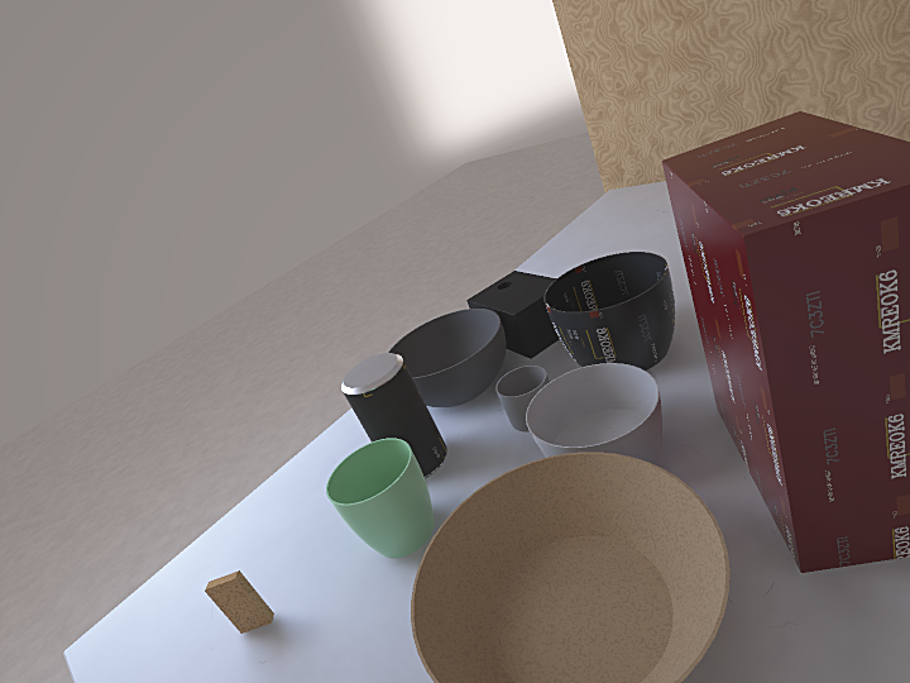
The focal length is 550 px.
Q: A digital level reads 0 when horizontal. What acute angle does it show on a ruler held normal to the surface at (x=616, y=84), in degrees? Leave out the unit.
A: 0
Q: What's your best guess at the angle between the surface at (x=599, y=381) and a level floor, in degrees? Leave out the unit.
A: 82
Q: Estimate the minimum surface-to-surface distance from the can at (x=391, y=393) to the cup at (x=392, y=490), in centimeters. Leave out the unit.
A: 2.2
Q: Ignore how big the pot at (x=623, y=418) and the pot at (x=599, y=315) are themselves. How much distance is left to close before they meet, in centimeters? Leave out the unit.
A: 3.6
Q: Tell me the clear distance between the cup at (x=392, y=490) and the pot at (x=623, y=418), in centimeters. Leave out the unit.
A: 10.0
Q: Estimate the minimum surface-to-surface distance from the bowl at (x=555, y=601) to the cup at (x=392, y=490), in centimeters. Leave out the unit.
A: 4.8
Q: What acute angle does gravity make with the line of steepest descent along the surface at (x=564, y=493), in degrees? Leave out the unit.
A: 38
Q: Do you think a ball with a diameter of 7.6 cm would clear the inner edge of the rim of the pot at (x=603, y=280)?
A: yes
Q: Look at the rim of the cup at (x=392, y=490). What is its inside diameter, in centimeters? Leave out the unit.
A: 7.7
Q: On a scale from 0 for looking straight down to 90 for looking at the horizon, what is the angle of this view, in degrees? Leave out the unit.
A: 66
